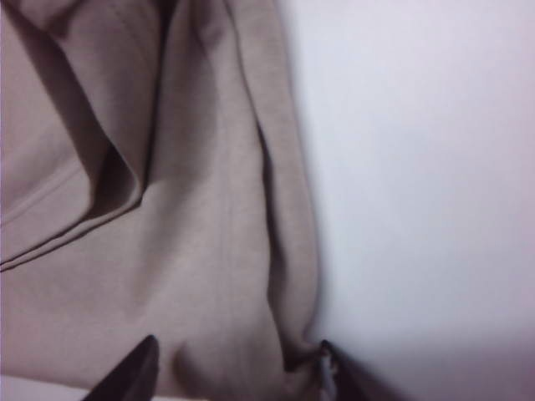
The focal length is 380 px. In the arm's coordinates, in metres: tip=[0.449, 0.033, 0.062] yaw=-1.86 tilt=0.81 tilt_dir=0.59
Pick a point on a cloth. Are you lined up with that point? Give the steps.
Cloth: pixel (156, 213)
Going straight down, the gripper lands at: (284, 323)
Error right in the image ≈ -0.052 m
Error up in the image ≈ 0.028 m
Image right, in the arm's axes = (cos(yaw), sin(yaw)) = (cos(-1.86), sin(-1.86)) = (-0.285, -0.958)
Image up, in the arm's axes = (-sin(yaw), cos(yaw)) = (0.958, -0.285)
Move = error right × image right + error up × image up = -0.052 × (-0.285, -0.958) + 0.028 × (0.958, -0.285) = (0.042, 0.042) m
Goal = tip + move = (0.449, 0.033) + (0.042, 0.042) = (0.491, 0.075) m
Distance to move = √(0.042² + 0.042²) = 0.059 m
Lined up (within 0.02 m)? 0.059 ≥ 0.02, so no
